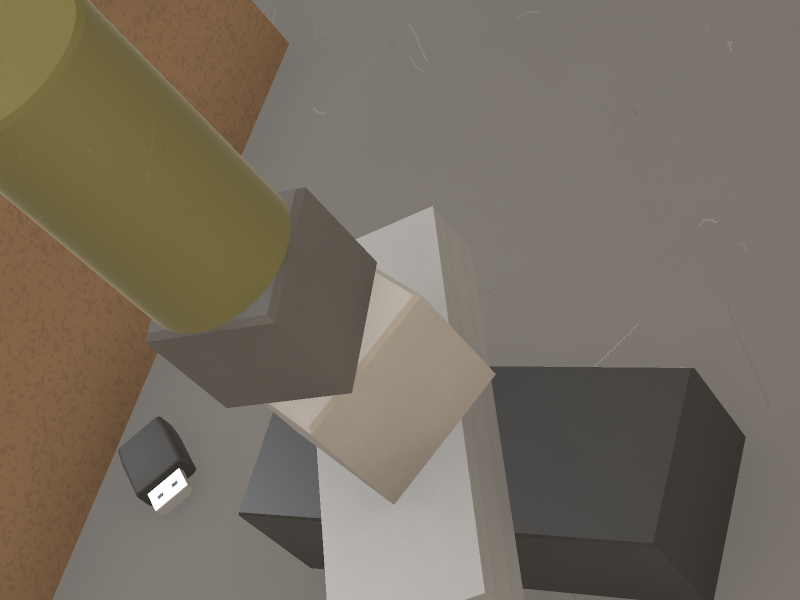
How far does the plug at 158,465 lie from the point of view of this shot?
Answer: 53.5 cm
i need the depth for pixel 71,307
Answer: 54.4 cm
Need depth of pixel 582,561 from the camera.
Answer: 41.6 cm
